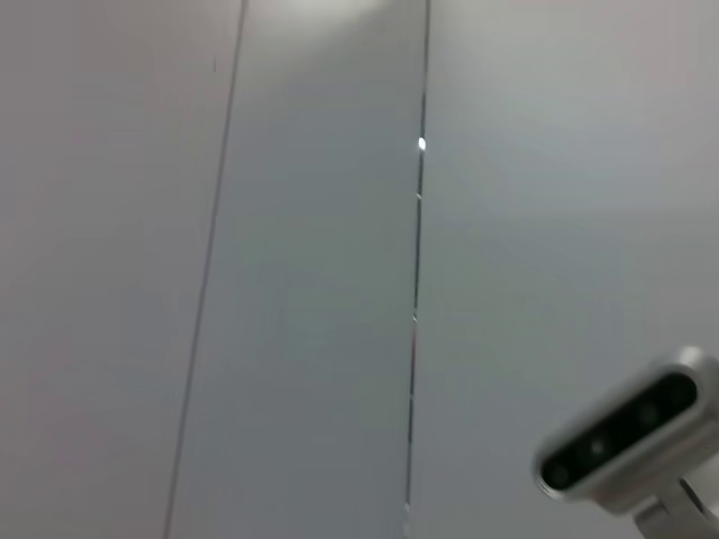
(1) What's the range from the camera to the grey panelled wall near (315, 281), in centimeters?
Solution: It's 66.9 cm away.
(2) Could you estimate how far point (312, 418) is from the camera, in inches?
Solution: Depth: 25.5 in.
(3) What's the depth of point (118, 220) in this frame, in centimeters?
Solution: Somewhere near 44.1 cm.
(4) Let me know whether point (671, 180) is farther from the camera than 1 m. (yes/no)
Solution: no
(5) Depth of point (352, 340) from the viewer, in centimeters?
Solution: Estimated at 73.5 cm.
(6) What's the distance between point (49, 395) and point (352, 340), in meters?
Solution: Around 0.384 m.
